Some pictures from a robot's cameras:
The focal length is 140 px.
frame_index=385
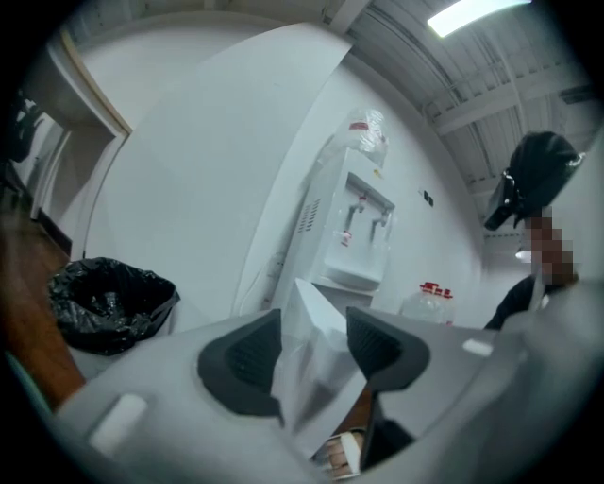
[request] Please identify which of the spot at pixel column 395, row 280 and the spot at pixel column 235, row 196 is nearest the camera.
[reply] The spot at pixel column 235, row 196
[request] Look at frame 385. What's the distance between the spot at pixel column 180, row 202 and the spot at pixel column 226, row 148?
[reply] 0.190 metres
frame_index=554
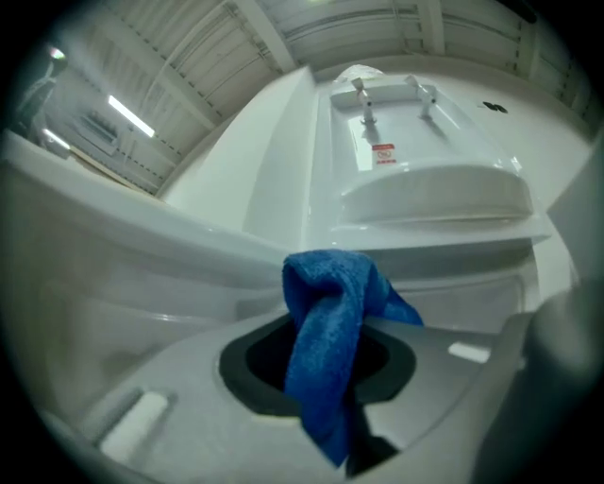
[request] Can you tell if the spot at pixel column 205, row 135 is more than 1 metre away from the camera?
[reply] Yes
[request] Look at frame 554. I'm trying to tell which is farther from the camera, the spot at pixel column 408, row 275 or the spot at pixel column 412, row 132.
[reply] The spot at pixel column 412, row 132
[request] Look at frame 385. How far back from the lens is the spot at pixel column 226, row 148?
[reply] 0.325 metres
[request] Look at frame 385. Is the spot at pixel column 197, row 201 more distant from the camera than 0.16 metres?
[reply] Yes
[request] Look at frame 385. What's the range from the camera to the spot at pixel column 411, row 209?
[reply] 0.977 metres
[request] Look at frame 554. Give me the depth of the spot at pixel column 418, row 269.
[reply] 0.119 metres
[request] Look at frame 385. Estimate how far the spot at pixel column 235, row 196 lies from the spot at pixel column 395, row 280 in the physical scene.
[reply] 1.056 metres
